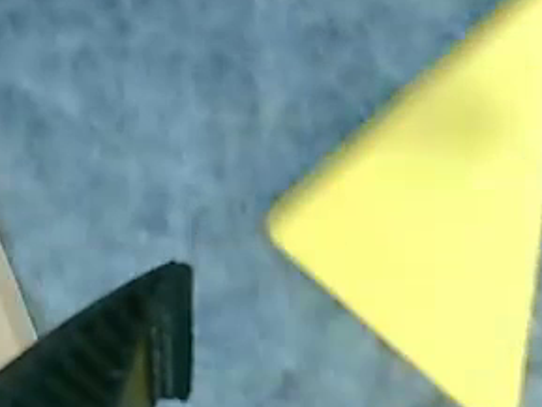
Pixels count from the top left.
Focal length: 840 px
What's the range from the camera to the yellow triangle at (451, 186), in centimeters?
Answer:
About 14.9 centimeters from the camera.
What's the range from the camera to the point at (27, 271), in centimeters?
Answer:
About 16.7 centimeters from the camera.
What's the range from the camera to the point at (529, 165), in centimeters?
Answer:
About 14.7 centimeters from the camera.
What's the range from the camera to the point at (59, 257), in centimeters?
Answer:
About 16.6 centimeters from the camera.
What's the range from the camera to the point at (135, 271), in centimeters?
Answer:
About 16.6 centimeters from the camera.
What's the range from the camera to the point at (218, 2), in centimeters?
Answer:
About 14.2 centimeters from the camera.
